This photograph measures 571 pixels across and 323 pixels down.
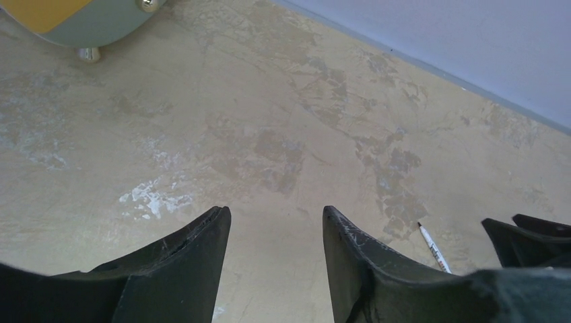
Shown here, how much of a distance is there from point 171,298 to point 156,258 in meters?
0.011

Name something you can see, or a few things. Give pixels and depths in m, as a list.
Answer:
- lone pen [431, 245]: 0.455 m

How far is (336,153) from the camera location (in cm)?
43.5

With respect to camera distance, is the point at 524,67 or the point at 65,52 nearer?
the point at 65,52

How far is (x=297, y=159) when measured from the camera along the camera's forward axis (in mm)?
411

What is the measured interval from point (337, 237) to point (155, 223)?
0.287 meters

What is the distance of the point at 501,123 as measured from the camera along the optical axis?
0.580m

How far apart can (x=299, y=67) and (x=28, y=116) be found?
0.344 meters

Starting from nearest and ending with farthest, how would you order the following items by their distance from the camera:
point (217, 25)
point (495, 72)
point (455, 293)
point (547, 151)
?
point (455, 293)
point (217, 25)
point (495, 72)
point (547, 151)

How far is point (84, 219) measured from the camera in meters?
0.311

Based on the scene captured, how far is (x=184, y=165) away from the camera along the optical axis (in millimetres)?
358

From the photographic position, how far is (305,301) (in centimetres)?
37.2

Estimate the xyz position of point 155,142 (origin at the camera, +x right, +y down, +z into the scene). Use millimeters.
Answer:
(-164, -26, 352)

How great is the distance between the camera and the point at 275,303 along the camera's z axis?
358mm

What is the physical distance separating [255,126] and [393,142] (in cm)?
23.1

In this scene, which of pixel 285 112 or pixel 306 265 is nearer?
pixel 306 265

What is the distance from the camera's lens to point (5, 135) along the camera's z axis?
0.304m

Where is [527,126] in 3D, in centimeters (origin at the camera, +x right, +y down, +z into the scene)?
(50.4, -8.1, 60.7)
